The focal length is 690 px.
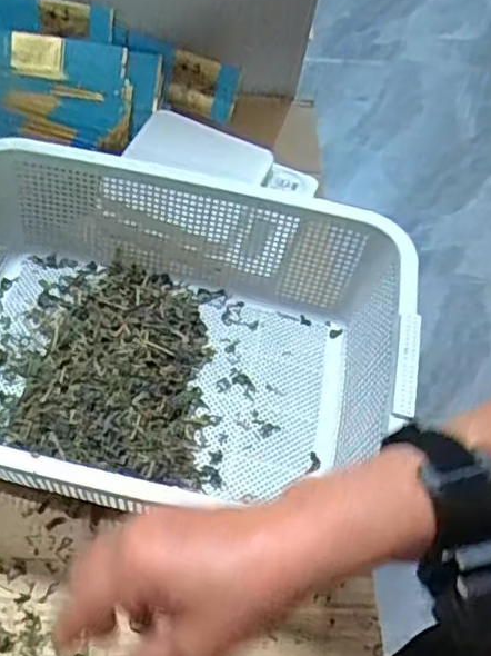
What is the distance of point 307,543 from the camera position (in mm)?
305

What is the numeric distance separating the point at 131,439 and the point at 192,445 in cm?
4.9

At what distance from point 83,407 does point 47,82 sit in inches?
13.49

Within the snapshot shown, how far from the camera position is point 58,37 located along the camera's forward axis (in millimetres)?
677

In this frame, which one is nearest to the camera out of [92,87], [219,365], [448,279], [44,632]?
[44,632]

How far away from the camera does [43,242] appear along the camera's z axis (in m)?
0.601

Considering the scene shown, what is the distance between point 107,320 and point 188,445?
0.402 feet

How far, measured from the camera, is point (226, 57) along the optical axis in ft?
4.172

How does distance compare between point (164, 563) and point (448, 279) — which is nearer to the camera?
point (164, 563)

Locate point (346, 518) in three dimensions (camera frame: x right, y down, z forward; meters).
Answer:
(0.046, 0.087, 0.313)

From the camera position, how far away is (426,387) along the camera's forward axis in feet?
4.908

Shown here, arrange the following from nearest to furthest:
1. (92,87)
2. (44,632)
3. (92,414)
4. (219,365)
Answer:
(44,632)
(92,414)
(219,365)
(92,87)

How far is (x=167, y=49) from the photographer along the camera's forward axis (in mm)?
707

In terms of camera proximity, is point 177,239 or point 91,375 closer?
point 91,375

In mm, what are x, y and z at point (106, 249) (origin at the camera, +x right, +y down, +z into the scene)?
(-122, -67, 607)

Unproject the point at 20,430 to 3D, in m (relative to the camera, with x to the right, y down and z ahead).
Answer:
(-0.167, 0.076, 0.495)

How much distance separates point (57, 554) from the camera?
46.3 cm

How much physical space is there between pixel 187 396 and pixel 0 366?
0.149 metres

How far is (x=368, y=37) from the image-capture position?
2513mm

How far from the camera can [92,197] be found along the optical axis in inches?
22.47

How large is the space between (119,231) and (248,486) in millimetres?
246

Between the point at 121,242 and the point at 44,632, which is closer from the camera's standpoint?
the point at 44,632

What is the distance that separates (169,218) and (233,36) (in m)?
0.727
